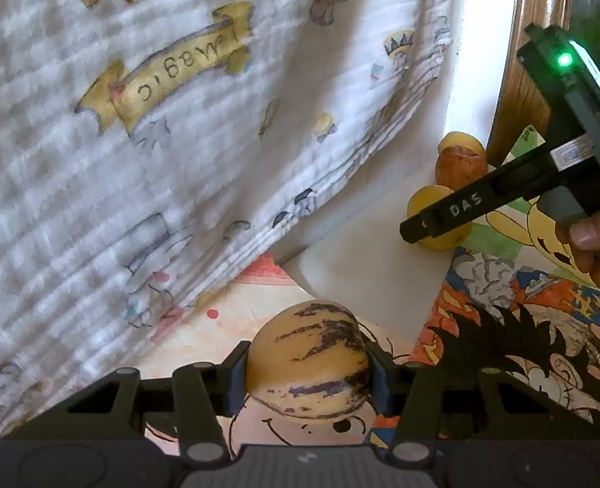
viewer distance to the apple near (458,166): 0.353 metres.
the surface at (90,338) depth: 0.125 metres.
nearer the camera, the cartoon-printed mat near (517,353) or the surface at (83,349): The surface at (83,349).
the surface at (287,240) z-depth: 0.263 metres.
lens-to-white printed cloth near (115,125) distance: 0.098 metres.
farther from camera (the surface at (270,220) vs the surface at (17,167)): The surface at (270,220).
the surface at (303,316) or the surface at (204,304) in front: The surface at (303,316).
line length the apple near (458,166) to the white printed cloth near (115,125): 0.350 metres.
